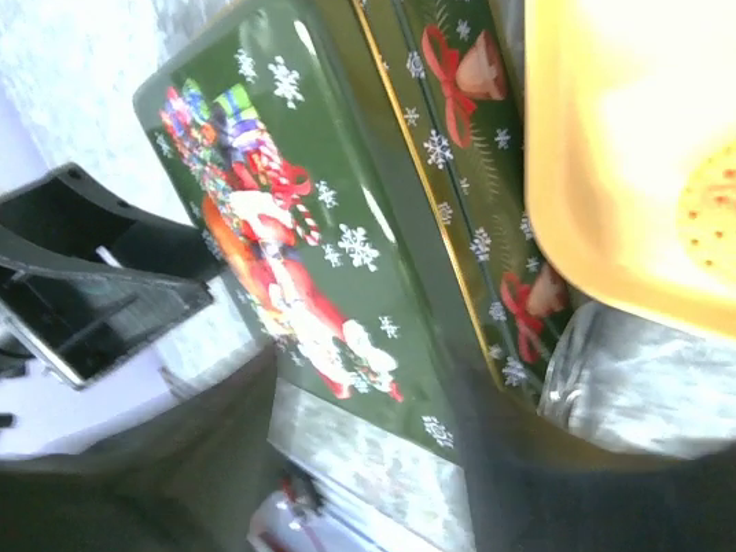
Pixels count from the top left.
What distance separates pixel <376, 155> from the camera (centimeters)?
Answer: 15.1
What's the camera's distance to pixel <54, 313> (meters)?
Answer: 0.271
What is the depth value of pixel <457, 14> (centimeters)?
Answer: 16.5
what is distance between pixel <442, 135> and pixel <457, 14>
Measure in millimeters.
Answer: 38
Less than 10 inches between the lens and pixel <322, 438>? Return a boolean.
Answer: false
